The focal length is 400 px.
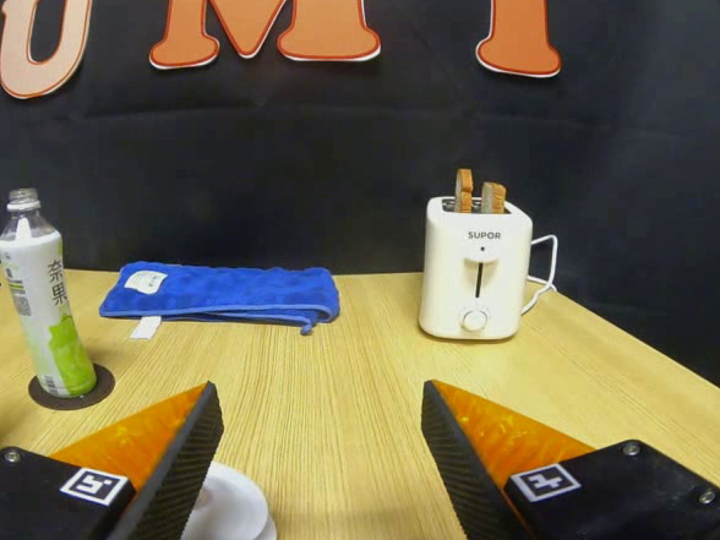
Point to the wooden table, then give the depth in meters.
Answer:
(338, 380), 0.403 meters

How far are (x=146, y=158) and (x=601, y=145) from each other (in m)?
0.871

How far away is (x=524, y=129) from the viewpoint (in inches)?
24.54

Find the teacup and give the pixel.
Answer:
(230, 521)

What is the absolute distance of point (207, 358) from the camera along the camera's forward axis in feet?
1.402

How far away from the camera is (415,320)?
0.552 m

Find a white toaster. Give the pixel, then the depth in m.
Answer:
[475, 270], 0.450 m

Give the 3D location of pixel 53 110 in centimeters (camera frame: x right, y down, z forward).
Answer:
(-57.5, -32.3, 51.2)

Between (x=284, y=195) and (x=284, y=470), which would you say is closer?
(x=284, y=470)

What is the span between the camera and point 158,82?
52.1cm

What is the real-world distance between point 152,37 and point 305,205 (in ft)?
1.430

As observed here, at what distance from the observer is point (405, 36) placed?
52.8 centimetres

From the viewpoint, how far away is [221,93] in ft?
1.787

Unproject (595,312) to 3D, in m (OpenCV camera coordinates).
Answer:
(0.519, 0.124, 0.751)

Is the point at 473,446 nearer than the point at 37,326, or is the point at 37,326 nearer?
the point at 473,446

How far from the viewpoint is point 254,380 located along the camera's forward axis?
1.293 feet

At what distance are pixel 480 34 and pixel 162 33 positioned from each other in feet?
1.798

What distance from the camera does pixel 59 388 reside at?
29.0cm

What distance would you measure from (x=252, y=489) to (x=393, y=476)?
0.418 ft

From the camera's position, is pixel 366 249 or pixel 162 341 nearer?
pixel 162 341

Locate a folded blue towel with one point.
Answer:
(222, 294)

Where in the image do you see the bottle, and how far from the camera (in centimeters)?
(44, 294), 26.6 centimeters
